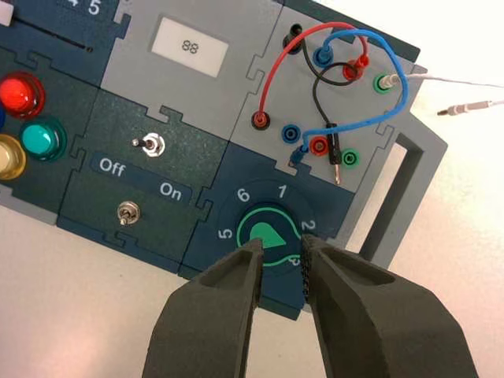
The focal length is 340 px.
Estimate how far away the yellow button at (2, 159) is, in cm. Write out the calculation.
True span ~ 3.3 cm
Edges: (2, 134), (2, 179)
Apparent span = 179 - 134 = 45 px
Distance = focal length * true span / apparent span = 340 * 3.3 / 45 = 24.9 cm
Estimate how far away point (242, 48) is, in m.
0.234
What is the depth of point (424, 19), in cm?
27.1
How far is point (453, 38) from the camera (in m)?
0.273
